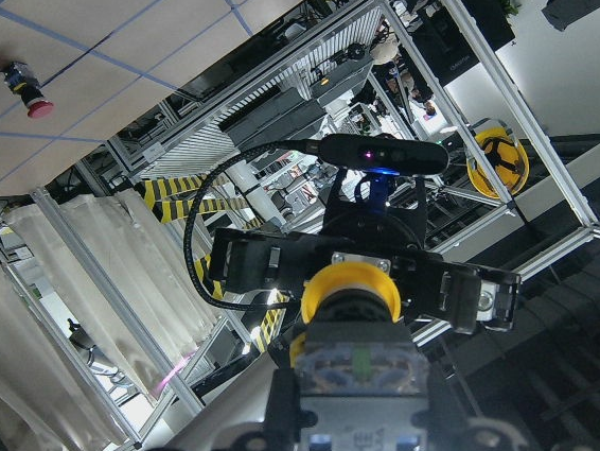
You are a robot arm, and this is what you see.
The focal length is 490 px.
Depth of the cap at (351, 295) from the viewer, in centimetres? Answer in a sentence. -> The cap at (351, 295) is at a depth of 18.0 cm.
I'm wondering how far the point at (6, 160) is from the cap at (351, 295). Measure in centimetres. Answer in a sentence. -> The vector from the cap at (351, 295) to the point at (6, 160) has a length of 108.8 cm.
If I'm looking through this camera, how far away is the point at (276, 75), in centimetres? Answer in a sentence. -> The range from the camera to the point at (276, 75) is 194.6 cm.
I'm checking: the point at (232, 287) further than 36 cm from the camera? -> no
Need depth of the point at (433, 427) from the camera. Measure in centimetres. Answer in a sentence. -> The z-distance from the camera to the point at (433, 427) is 11.7 cm.
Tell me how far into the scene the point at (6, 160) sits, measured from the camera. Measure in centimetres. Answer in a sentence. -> Along the camera's viewing axis, the point at (6, 160) is 105.1 cm out.
